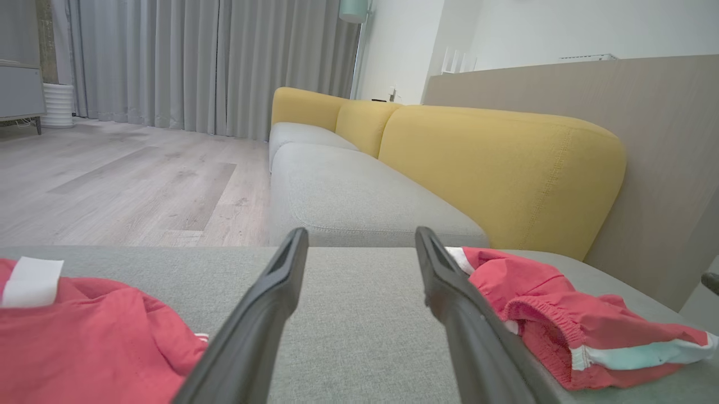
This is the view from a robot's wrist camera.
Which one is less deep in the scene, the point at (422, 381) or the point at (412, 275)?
The point at (422, 381)
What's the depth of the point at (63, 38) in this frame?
2.36 meters
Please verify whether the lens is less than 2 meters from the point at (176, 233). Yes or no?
Yes
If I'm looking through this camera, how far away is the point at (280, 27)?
2.96 meters
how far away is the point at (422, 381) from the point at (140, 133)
3.22 meters
